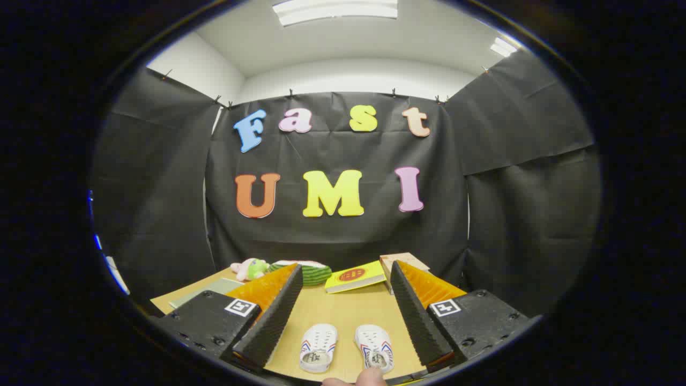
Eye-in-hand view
<question>Which is closer to where the photo was taken from, the wooden table near (343,311) or the green striped plush near (312,271)?</question>
<answer>the wooden table</answer>
<question>What's the camera depth reading for the yellow book near (355,276)?</question>
<answer>66.6 centimeters</answer>
<question>Verify: the spot at pixel (306,218) has smaller depth from the camera than the spot at pixel (372,267).</question>
<answer>no</answer>
